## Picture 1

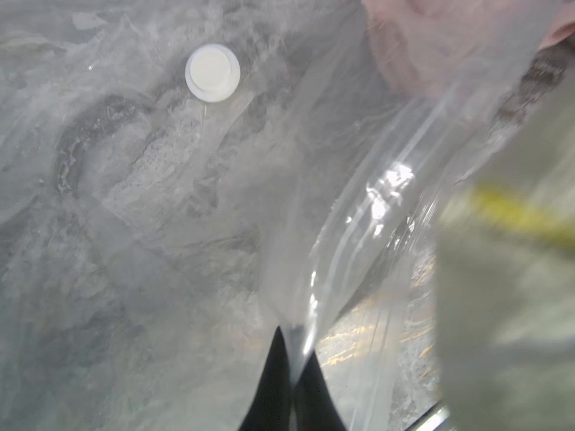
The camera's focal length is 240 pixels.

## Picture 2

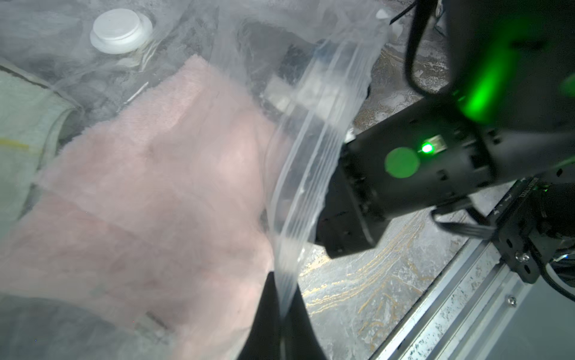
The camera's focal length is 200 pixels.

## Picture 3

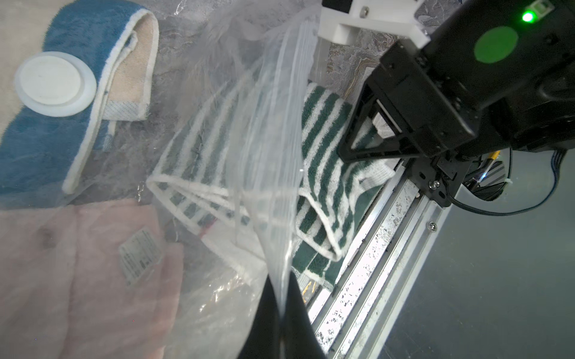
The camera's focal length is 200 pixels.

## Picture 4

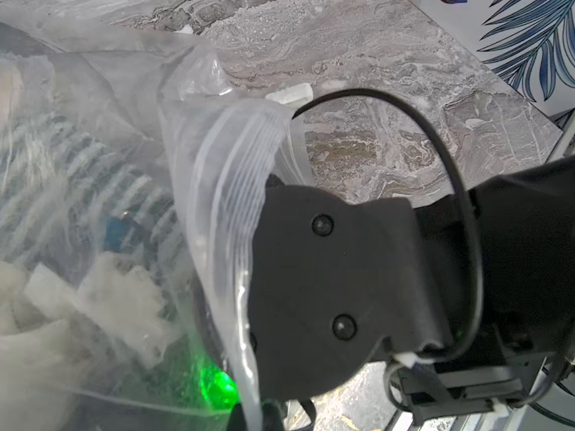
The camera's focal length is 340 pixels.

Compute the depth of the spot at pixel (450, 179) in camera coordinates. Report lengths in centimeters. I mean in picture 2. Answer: Roughly 9.4 cm
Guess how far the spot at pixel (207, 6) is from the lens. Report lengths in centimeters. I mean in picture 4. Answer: Roughly 40.3 cm
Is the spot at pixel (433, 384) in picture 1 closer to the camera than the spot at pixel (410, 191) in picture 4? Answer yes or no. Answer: Yes
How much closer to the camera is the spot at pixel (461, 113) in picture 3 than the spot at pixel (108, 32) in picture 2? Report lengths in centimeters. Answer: 6.7 cm
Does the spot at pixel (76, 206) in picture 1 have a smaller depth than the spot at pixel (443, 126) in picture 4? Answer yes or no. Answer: Yes
